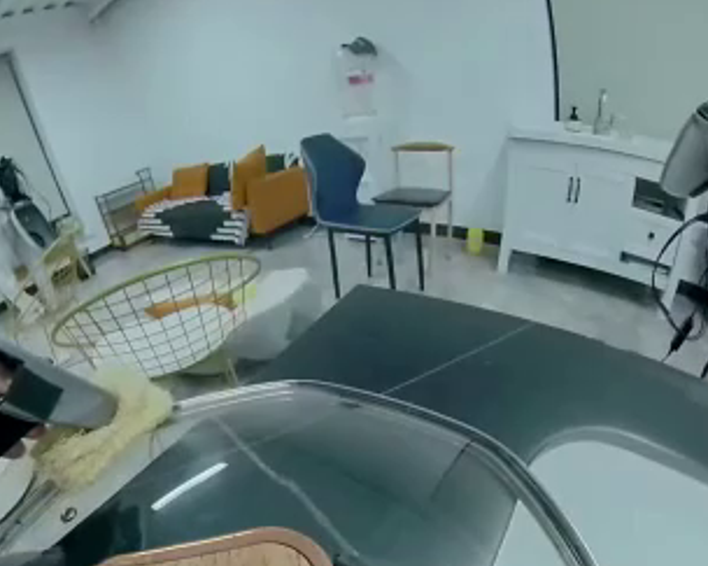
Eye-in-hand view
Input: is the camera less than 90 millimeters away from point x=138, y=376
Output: No.
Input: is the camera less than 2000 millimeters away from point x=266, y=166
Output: No.
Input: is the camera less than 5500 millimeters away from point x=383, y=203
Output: Yes.
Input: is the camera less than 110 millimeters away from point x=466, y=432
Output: No.
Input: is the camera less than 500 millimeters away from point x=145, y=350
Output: No.
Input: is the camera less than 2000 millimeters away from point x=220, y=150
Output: No.
